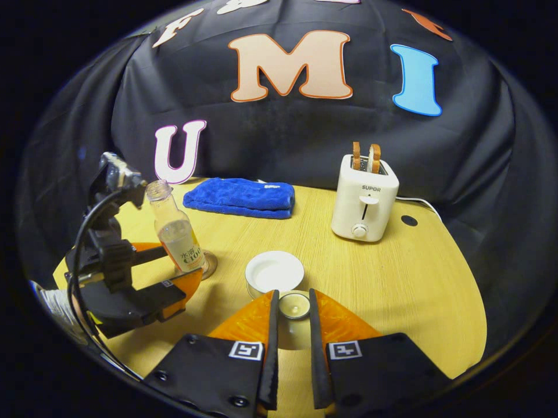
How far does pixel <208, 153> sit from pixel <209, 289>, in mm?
Approximately 592 mm
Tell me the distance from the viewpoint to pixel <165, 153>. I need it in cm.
Approximately 67.2 cm
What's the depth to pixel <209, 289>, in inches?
Approximately 11.7 in
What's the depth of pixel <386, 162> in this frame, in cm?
Approximately 51.5 cm
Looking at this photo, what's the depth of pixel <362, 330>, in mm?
Approximately 75 mm
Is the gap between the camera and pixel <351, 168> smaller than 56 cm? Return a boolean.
True
